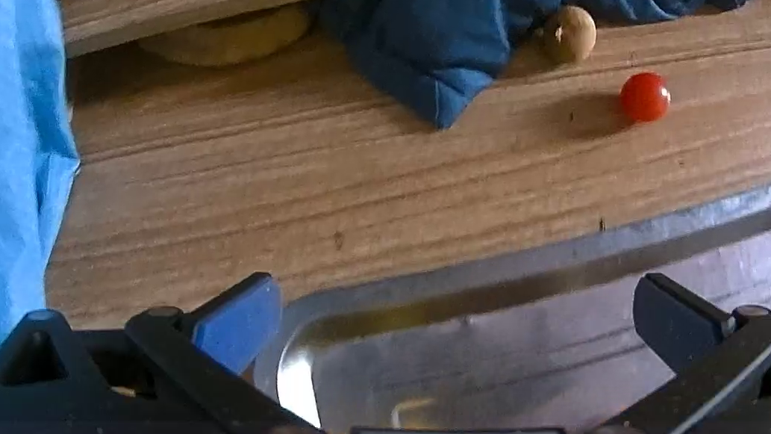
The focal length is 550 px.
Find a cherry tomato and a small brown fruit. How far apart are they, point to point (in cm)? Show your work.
Cherry tomato: pixel (645, 97), depth ~ 25.3 cm
Small brown fruit: pixel (569, 34), depth ~ 26.2 cm
Difference in the image plane ~ 4.7 cm
Depth difference = 26.2 - 25.3 = 0.9 cm
Straight-line distance = sqrt(difference in the image plane**2 + depth difference**2) = sqrt(4.7**2 + 0.9**2) = 4.8 cm
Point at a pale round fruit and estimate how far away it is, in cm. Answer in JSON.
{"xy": [229, 42], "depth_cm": 25.8}
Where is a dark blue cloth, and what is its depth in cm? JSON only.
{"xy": [453, 44], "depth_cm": 25.0}
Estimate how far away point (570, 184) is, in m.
0.26
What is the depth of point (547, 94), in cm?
27.4
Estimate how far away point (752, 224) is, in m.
0.24
